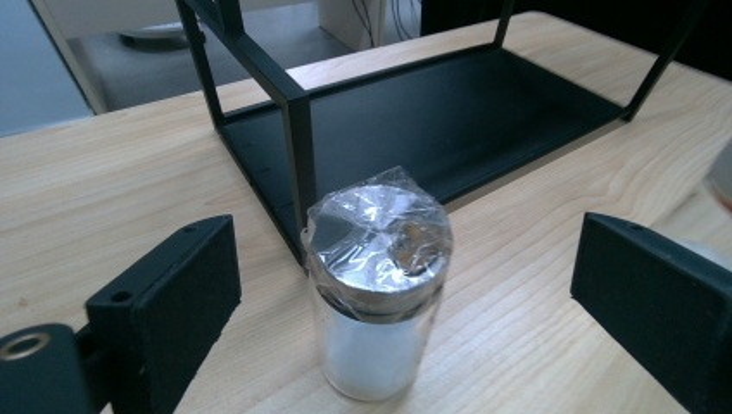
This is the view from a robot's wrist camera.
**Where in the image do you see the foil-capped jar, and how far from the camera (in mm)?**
(377, 285), 136 mm

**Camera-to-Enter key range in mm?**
not in the image

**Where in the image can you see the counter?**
(104, 181)

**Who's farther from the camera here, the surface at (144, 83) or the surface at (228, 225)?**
the surface at (144, 83)

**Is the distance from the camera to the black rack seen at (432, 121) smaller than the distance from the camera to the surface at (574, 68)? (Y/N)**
Y

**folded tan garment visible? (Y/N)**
N

